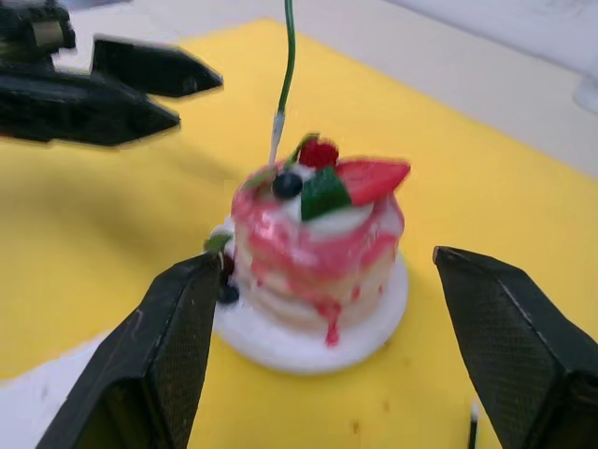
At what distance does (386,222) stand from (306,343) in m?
0.074

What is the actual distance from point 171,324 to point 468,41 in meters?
0.633

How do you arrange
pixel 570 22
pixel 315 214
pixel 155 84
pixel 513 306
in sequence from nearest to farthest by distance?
pixel 513 306 → pixel 315 214 → pixel 155 84 → pixel 570 22

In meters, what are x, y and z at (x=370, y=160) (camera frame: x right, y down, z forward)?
(0.036, -0.032, 0.179)

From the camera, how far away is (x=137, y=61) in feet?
0.672

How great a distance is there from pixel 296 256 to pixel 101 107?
0.327ft

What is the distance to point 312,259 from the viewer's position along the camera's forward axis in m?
0.158

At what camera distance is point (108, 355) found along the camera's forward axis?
0.200 feet

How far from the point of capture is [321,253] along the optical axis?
159 mm

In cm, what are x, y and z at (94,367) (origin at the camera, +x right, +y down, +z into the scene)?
(-3.3, 2.3, 6.0)

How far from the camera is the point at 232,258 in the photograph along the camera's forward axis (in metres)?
0.207

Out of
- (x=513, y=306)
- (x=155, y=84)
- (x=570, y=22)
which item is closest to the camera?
(x=513, y=306)

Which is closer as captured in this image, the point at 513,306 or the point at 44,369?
the point at 513,306

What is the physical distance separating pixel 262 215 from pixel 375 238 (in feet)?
0.175

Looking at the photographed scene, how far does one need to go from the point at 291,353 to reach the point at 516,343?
0.133m

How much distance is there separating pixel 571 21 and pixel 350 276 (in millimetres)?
543

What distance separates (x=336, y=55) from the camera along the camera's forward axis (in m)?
0.456

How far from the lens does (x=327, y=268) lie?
0.158m

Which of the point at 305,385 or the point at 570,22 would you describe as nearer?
the point at 305,385

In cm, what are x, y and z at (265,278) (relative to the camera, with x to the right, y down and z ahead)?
(-1.5, 2.5, 17.4)

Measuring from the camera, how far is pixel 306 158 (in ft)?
0.584

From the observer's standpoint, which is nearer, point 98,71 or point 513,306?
point 513,306

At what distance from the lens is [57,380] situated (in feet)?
0.584
